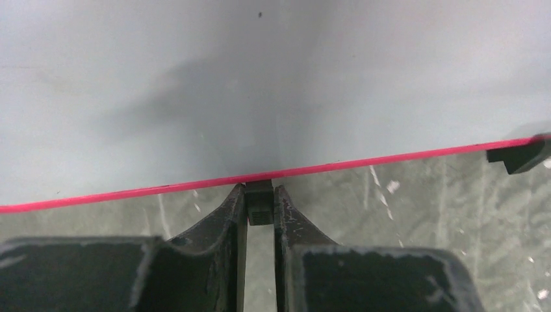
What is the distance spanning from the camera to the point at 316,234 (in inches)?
3.32

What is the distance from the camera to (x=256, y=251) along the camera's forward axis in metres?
0.178

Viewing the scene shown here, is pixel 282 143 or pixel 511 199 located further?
pixel 511 199

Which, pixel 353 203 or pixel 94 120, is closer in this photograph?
pixel 94 120

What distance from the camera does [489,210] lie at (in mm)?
190

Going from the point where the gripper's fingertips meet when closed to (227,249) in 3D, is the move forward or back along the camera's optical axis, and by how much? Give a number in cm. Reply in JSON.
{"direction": "back", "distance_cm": 7.6}

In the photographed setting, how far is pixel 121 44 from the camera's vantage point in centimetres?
13.2

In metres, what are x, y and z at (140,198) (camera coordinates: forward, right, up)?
(0.169, -0.081, -0.025)

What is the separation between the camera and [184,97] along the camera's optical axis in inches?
5.53

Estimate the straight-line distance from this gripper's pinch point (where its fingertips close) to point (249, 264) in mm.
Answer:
60

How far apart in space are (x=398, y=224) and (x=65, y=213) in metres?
0.209

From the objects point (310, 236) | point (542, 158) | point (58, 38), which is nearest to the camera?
point (310, 236)

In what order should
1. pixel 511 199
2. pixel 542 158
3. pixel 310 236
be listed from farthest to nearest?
1. pixel 511 199
2. pixel 542 158
3. pixel 310 236

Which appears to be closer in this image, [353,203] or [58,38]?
[58,38]

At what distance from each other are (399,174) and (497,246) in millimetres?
91

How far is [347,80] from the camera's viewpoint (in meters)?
0.142

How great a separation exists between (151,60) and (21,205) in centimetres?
11.2

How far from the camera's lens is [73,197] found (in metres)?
0.158

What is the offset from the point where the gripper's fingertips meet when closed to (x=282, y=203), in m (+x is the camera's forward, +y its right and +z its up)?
(-0.037, 0.009, -0.001)

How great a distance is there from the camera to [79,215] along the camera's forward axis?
0.547ft

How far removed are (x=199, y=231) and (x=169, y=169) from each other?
0.272 ft

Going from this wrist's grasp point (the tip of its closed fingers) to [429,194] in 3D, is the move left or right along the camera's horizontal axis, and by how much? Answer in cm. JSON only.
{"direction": "right", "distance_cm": 10.9}

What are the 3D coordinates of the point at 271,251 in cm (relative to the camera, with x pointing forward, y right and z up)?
(17.9, -0.2, -6.0)

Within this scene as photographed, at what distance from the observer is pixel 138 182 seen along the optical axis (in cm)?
16.0

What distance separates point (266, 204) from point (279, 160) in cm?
2.5

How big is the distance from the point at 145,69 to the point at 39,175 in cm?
8.2

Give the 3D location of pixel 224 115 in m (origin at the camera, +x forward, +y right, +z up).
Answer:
(0.144, -0.026, 0.022)
